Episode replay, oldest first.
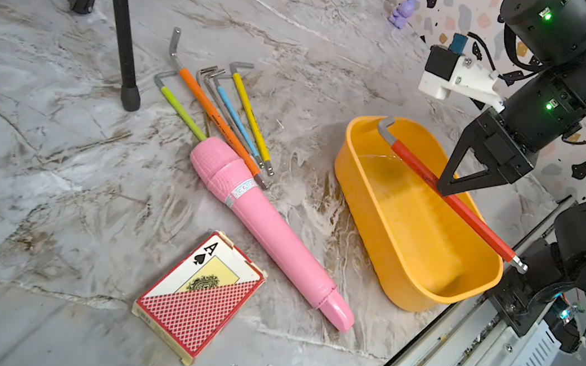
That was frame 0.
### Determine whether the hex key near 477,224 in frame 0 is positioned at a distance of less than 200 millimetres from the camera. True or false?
False.

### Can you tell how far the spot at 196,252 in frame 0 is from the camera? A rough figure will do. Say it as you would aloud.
Three hundred fifty-six millimetres.

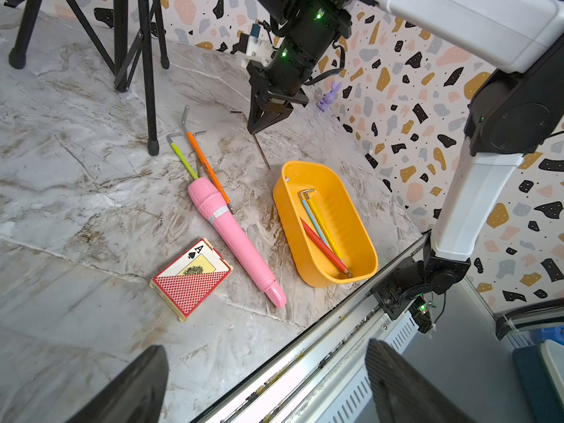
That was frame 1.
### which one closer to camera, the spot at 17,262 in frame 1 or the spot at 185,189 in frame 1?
The spot at 17,262 in frame 1.

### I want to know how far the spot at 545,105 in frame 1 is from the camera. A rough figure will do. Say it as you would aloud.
Two hundred eighty millimetres.

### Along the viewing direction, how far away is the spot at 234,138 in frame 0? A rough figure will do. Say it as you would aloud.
Four hundred fifty-two millimetres.

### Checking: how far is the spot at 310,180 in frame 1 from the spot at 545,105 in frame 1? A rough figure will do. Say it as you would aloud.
Three hundred fifty-seven millimetres.

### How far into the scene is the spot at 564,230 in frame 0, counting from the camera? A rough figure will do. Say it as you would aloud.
Four hundred fifty-three millimetres.

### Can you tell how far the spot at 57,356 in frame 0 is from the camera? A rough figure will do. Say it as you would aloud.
Three hundred three millimetres.

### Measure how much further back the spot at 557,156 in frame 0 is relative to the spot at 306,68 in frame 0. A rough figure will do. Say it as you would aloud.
One hundred thirty-two millimetres.

